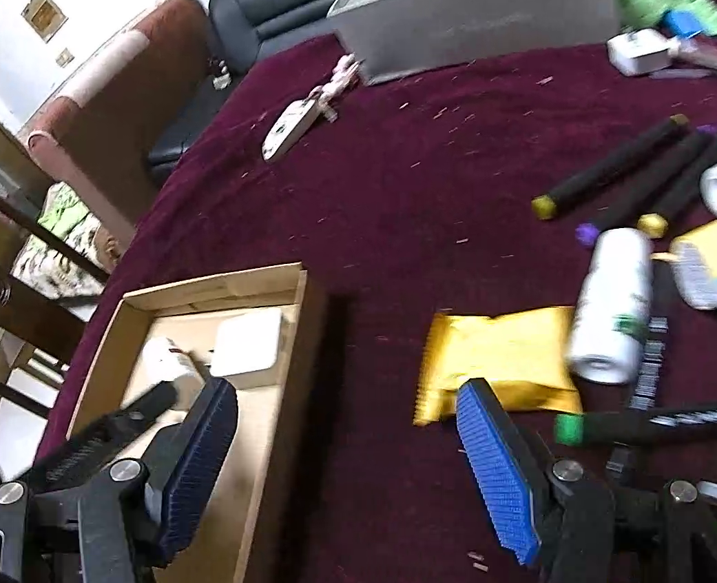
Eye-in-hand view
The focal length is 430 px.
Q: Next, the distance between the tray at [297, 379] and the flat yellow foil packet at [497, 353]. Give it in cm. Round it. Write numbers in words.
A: eleven centimetres
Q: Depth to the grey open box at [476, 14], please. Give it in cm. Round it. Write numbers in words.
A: thirty-three centimetres
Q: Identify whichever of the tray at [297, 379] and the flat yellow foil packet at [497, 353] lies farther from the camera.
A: the tray
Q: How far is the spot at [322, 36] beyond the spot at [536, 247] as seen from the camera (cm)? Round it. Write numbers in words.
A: thirty-five centimetres
